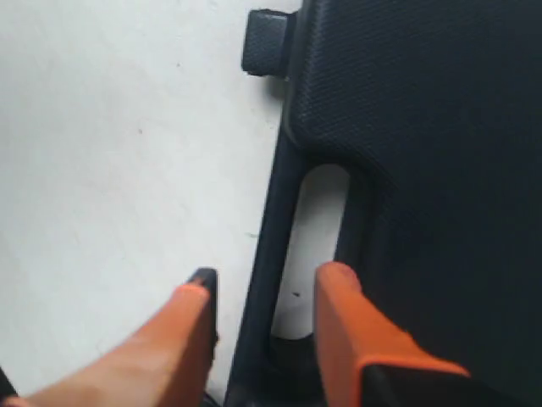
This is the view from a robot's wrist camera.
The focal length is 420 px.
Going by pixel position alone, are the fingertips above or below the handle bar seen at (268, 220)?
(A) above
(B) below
B
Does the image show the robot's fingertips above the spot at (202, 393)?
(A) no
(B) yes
B
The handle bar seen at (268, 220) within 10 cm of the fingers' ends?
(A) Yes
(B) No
A
